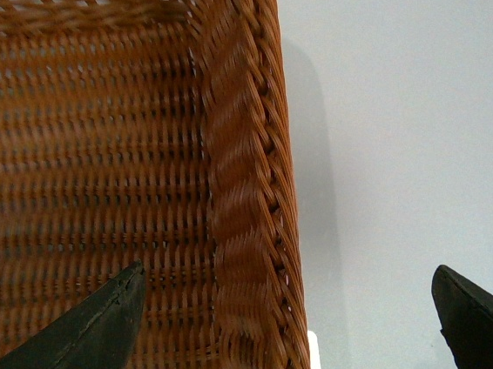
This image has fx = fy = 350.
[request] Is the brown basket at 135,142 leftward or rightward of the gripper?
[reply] left
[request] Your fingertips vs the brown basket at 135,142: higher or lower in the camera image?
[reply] lower
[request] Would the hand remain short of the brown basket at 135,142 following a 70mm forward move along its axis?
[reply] yep
